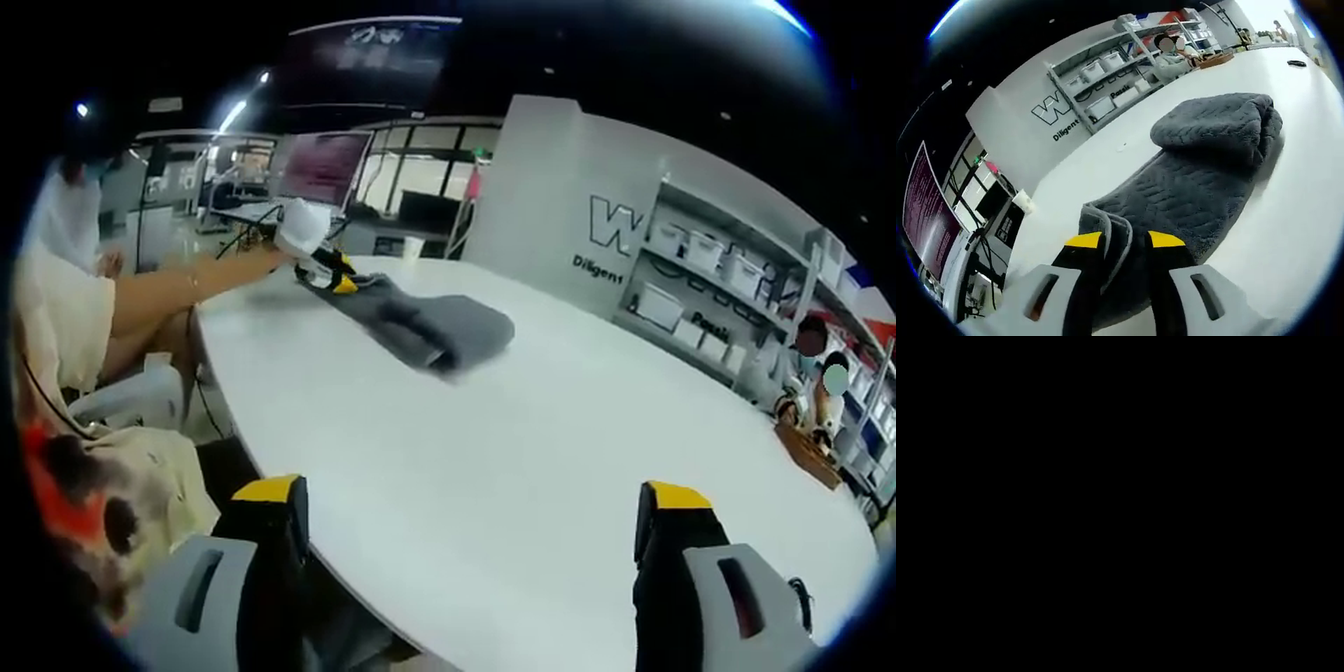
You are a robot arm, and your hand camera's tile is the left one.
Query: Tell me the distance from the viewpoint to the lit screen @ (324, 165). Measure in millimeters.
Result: 642
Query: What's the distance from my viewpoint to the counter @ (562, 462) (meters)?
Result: 0.279
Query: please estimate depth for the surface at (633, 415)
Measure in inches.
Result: 16.3
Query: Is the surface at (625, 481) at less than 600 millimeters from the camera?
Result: yep
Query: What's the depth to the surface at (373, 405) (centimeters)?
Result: 28.1
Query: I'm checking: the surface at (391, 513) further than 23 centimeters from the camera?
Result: nope
